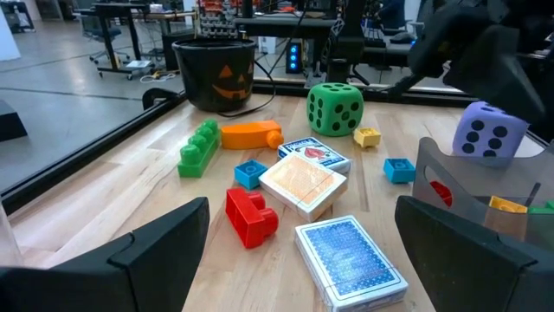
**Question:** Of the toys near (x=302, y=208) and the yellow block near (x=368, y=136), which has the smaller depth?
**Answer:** The toys is closer.

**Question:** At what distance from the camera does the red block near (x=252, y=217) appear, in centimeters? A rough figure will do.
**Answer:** 28 cm.

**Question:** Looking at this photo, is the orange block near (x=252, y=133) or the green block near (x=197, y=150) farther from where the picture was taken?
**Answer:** The orange block lies farther out.

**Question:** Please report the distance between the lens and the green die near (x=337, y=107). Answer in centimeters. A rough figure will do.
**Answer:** Roughly 49 cm.

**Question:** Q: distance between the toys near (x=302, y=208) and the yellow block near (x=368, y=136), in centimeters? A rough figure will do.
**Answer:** Close to 22 cm.

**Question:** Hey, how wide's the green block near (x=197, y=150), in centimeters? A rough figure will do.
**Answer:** About 4 cm, judging by the image.

